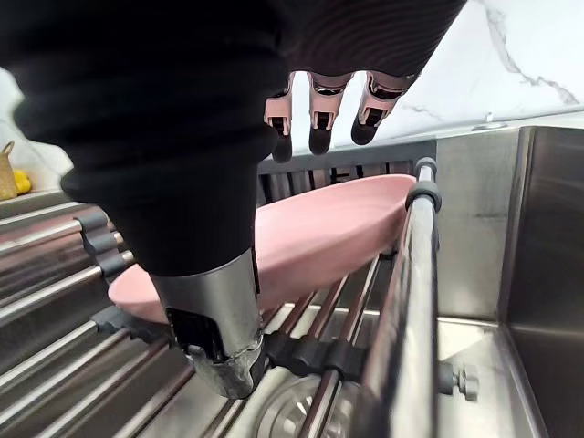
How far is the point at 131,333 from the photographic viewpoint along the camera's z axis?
0.424ft

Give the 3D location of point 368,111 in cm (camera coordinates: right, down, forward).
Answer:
(4.5, -6.3, 15.0)

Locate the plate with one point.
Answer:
[338, 229]

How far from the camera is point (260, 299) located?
0.329 ft

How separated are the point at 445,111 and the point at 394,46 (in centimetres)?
39.5

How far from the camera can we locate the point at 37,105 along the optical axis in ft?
0.13

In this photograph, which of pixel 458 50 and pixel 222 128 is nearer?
pixel 222 128

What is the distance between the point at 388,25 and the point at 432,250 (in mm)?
65

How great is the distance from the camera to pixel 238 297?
2.86 inches

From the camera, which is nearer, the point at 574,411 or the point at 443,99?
the point at 574,411

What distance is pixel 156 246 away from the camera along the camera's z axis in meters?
0.06

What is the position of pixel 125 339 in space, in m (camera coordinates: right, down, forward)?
(-0.084, 0.058, 0.146)

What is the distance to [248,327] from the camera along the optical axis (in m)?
0.08

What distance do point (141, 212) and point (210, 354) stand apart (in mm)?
46

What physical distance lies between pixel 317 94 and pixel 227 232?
10.9 cm

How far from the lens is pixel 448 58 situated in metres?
0.37

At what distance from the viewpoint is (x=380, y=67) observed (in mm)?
78

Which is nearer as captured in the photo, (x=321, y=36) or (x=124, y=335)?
(x=321, y=36)
